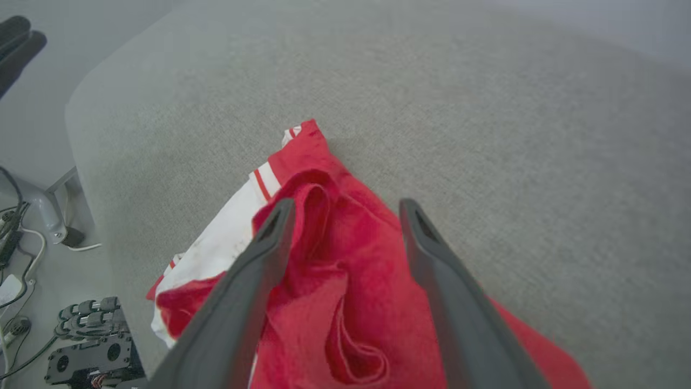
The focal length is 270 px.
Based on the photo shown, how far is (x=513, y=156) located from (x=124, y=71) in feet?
1.660

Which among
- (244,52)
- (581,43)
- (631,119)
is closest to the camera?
(631,119)

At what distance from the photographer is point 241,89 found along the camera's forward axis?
0.286 m

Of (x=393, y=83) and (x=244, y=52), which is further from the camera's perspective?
(x=244, y=52)

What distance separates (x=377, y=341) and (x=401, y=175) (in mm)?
109

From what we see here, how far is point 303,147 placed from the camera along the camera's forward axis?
0.191m

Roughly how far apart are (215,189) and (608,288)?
0.913 ft

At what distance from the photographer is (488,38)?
25.8 centimetres

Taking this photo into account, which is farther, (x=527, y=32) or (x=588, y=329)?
(x=527, y=32)

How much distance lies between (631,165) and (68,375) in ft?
2.348

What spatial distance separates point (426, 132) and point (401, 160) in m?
0.033

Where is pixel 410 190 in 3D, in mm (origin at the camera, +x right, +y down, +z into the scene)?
(47, 0, 186)

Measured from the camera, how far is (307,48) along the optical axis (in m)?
0.298

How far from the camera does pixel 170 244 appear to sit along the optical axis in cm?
22.1

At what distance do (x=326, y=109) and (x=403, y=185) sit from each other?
105mm

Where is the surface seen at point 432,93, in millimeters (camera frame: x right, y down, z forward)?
(77, -85, 228)

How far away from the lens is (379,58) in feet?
0.875

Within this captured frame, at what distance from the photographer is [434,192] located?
182 millimetres

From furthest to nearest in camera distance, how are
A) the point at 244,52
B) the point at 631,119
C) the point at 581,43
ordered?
the point at 244,52 > the point at 581,43 > the point at 631,119

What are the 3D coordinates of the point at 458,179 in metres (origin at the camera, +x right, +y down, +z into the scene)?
(0.080, -0.009, 0.183)

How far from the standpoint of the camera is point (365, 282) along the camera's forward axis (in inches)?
6.15

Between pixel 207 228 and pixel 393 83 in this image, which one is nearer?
pixel 207 228

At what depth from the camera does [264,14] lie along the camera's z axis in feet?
1.196
